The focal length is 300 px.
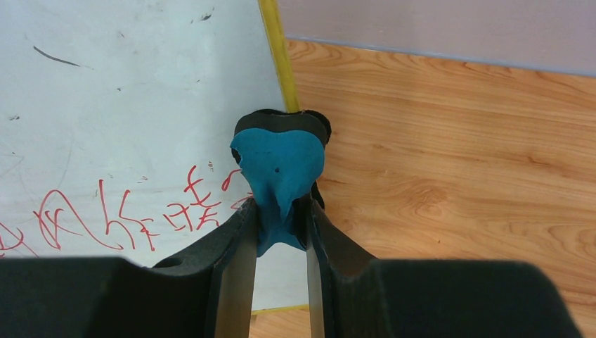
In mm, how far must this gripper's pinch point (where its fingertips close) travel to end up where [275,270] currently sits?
95

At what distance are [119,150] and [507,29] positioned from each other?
0.340 metres

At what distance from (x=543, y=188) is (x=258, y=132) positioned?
296 mm

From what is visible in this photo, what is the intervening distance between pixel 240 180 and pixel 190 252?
0.245ft

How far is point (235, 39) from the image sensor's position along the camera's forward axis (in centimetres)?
11.7

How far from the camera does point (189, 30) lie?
0.117 m

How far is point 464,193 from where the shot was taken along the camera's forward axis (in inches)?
11.25

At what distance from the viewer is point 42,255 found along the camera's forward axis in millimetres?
191

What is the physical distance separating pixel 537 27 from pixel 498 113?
8.5 centimetres

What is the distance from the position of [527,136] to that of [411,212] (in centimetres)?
13.1

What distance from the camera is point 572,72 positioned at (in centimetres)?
28.6

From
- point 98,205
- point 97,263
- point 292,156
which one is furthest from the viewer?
point 98,205

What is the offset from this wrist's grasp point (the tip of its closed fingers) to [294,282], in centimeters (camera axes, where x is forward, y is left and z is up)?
(8.8, -0.6, -7.1)

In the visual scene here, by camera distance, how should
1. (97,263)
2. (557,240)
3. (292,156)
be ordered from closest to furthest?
(97,263)
(292,156)
(557,240)

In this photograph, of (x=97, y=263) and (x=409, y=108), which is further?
(x=409, y=108)

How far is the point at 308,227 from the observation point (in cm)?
12.0

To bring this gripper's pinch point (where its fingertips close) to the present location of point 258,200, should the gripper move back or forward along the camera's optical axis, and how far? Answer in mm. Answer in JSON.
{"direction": "back", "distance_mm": 22}

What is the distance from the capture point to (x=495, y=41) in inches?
11.25

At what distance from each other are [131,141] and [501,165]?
1.010ft

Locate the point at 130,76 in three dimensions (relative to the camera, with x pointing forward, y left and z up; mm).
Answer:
(128, 70, 39)

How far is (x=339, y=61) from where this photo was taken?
320 mm

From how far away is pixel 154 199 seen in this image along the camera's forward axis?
162mm

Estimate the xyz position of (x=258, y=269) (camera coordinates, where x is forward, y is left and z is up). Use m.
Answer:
(0.224, 0.027, -0.076)

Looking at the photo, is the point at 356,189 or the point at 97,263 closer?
the point at 97,263

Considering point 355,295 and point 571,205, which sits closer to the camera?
point 355,295

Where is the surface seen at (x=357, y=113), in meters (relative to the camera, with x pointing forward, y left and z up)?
(0.310, -0.064, 0.055)

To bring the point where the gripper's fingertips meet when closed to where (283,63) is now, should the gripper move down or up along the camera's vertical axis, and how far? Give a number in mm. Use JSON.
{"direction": "up", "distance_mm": 61}
